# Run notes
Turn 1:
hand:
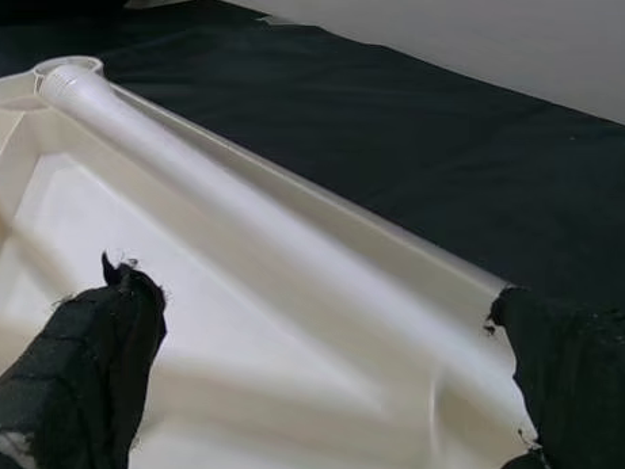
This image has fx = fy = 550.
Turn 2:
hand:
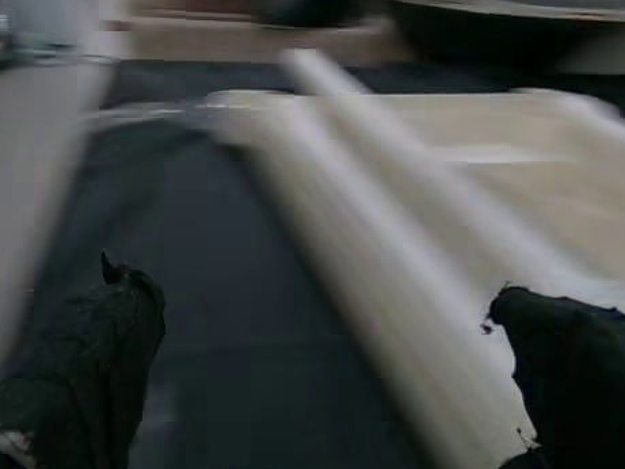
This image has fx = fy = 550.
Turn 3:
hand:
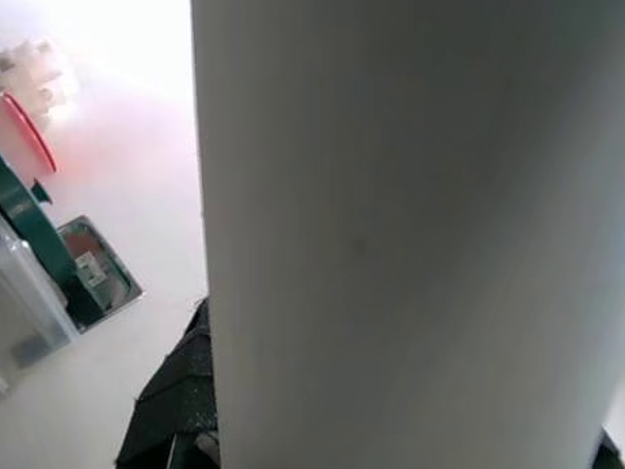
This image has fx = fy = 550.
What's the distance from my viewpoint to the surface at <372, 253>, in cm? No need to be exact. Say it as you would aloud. Six centimetres.
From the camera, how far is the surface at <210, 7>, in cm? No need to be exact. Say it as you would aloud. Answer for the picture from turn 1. Seventy-nine centimetres.
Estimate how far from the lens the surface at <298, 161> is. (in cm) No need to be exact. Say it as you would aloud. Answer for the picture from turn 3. Six centimetres.
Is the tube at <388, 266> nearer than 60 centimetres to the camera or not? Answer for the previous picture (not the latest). Yes.
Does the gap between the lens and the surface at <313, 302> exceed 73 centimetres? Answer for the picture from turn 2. No.
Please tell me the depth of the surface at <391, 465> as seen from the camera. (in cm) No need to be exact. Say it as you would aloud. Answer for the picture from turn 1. Twenty centimetres.
